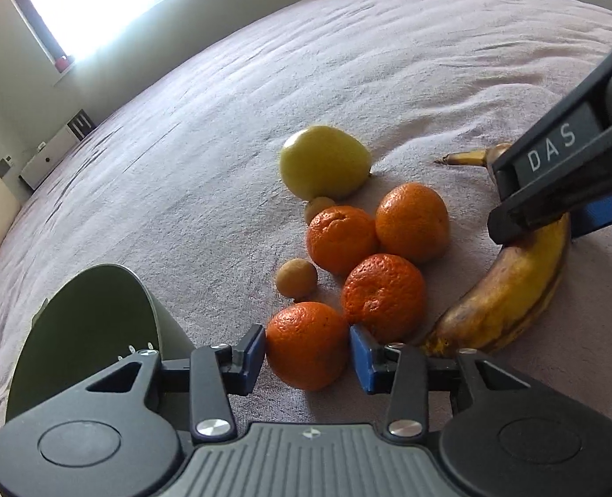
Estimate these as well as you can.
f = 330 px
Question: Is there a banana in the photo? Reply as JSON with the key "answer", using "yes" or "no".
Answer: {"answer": "yes"}

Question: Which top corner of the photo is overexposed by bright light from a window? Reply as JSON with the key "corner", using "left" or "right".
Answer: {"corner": "left"}

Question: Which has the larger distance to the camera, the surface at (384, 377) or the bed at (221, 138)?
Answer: bed at (221, 138)

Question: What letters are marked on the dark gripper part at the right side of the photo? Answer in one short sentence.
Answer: The letters "DAS" are marked on it in a light colour.

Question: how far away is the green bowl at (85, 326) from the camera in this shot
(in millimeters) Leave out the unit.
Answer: 205

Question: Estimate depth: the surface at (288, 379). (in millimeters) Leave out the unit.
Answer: 141

